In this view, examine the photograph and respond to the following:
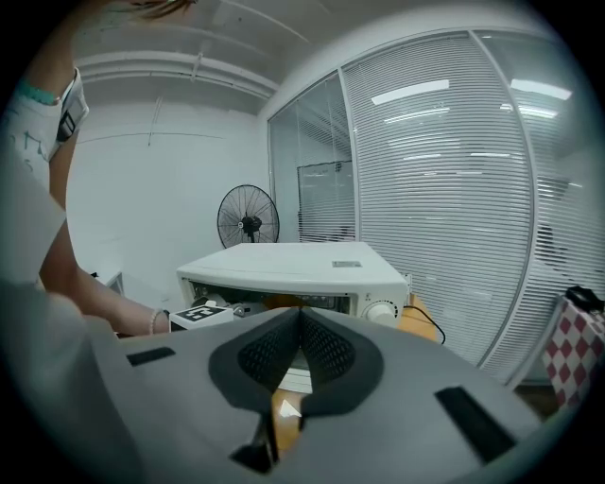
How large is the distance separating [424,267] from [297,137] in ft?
5.120

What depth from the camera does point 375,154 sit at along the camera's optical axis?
0.782 meters

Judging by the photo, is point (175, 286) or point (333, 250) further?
point (175, 286)

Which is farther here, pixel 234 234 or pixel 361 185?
pixel 234 234

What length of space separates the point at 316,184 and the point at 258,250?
1057mm

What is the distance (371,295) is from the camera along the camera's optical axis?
17.7 centimetres

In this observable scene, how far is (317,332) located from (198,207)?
1.789 meters

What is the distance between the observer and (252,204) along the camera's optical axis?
1.506 metres

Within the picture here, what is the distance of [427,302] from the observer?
674 millimetres

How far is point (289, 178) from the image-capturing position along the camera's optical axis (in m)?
1.516

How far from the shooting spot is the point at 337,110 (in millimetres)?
909

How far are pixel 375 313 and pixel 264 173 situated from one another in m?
1.890

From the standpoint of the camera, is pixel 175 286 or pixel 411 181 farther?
pixel 175 286

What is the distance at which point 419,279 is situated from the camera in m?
0.713

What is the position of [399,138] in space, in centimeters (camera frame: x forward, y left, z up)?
(65.5, -56.8, 59.1)

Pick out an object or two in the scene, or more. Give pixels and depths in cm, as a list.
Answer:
- microwave (302, 266): 25.0 cm
- container (282, 303): 37.7 cm

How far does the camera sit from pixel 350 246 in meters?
0.367

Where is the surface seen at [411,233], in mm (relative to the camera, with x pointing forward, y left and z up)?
(721, -629, 27)
